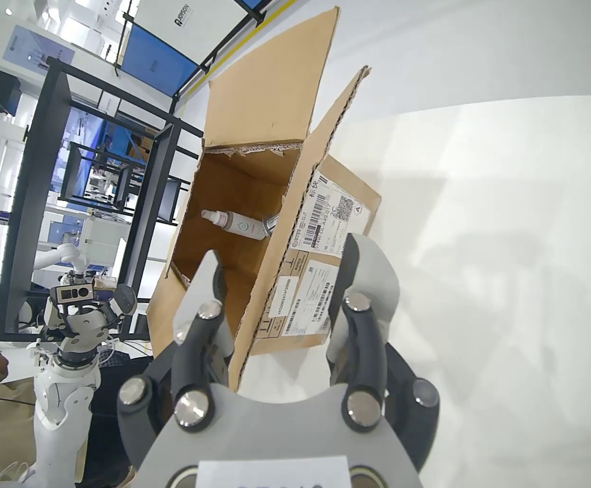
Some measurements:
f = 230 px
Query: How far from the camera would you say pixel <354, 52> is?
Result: 1281 mm.
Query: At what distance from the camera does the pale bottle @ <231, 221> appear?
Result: 413 mm.
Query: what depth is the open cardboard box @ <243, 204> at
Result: 474 mm.
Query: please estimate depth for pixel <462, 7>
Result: 870 mm.
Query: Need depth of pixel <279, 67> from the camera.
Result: 245 mm.
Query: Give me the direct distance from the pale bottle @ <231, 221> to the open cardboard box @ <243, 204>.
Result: 75 mm.
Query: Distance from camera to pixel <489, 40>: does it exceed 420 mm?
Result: Yes.
